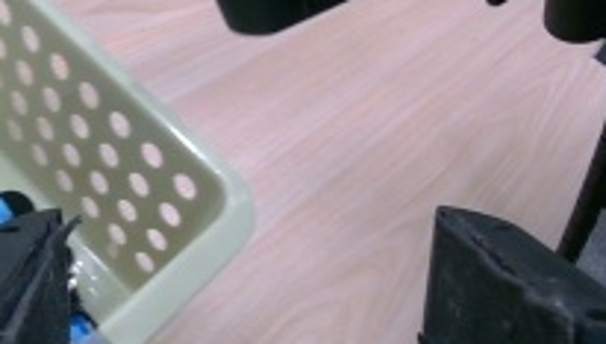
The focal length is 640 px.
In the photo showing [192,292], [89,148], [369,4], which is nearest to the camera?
[192,292]

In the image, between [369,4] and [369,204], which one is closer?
[369,204]

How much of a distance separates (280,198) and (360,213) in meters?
0.043

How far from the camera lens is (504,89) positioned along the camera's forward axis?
1.478 ft

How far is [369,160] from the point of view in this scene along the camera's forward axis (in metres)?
0.351

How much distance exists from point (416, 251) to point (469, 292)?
0.777 feet

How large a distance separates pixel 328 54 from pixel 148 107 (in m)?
0.215

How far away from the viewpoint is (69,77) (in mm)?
205

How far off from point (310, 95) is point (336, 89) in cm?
2.0

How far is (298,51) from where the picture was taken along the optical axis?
384 millimetres

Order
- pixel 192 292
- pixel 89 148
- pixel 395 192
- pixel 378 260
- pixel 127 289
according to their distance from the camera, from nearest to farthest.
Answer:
1. pixel 192 292
2. pixel 89 148
3. pixel 127 289
4. pixel 378 260
5. pixel 395 192

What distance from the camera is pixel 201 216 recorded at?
0.645 feet

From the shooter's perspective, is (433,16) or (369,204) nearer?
(369,204)

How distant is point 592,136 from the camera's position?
45.8cm

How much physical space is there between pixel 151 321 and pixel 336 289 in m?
0.147

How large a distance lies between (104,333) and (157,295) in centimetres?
1.7

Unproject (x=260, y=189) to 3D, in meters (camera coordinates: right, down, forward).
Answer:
(-0.021, 0.009, 0.305)

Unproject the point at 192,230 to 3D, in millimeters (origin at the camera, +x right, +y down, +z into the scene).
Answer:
(-36, 19, 202)

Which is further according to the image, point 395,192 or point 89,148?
point 395,192

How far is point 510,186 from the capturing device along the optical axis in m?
0.387

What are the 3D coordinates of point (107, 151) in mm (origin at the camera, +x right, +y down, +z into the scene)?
(-67, -7, 212)

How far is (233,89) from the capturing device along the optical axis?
0.340 meters

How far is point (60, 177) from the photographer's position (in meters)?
0.235
